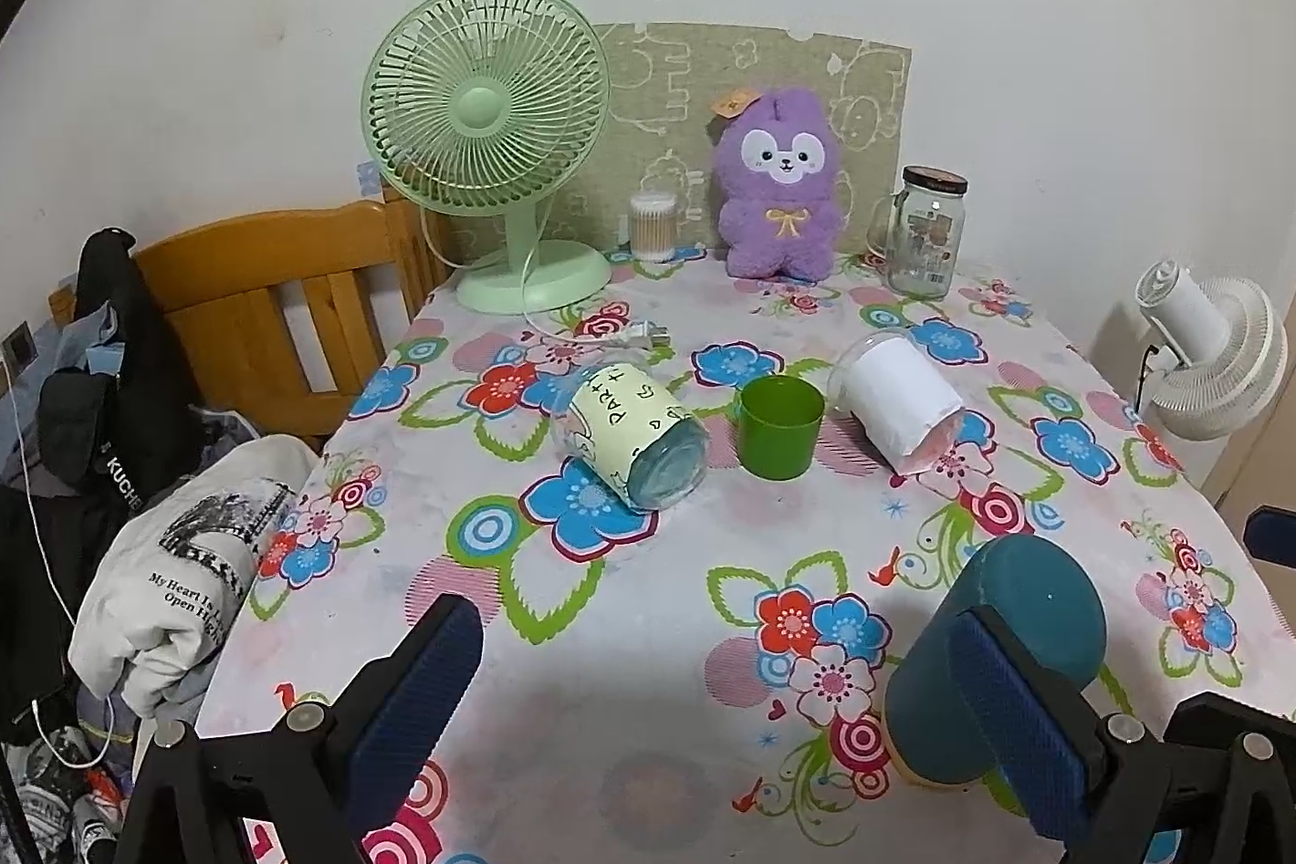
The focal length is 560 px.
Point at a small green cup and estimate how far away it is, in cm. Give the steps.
Pixel: (774, 400)
Edge pixels: (774, 480), (784, 375)
Apparent size = √((784 - 774)² + (480 - 375)²) = 105 px
Real size ≈ 6.9 cm
Distance from the camera = focal length · real size / apparent size = 560 · 6.9 / 105 = 36.8 cm
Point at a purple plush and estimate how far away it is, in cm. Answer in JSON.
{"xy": [784, 220], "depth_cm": 56.5}
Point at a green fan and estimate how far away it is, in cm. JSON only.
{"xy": [485, 100], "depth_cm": 36.1}
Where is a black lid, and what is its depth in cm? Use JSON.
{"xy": [931, 179], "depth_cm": 50.8}
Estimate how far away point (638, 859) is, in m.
0.18
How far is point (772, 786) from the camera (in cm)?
20.4
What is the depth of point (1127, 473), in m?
0.36
